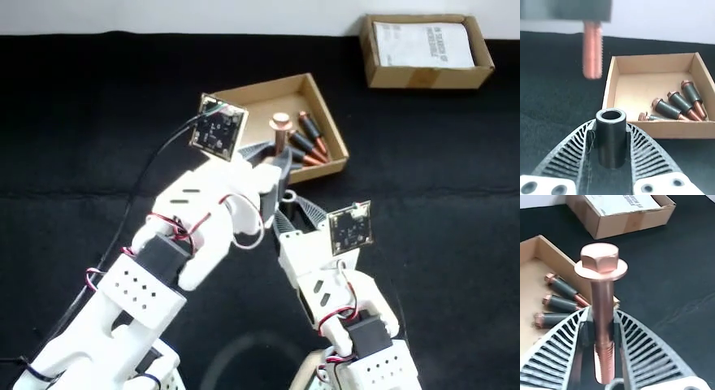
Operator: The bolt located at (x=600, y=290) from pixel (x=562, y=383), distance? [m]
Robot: roughly 0.037 meters
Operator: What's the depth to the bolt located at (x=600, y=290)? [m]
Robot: roughly 0.100 meters
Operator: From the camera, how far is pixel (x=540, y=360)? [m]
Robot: roughly 0.090 meters
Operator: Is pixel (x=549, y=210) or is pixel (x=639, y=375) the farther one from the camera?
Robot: pixel (x=549, y=210)
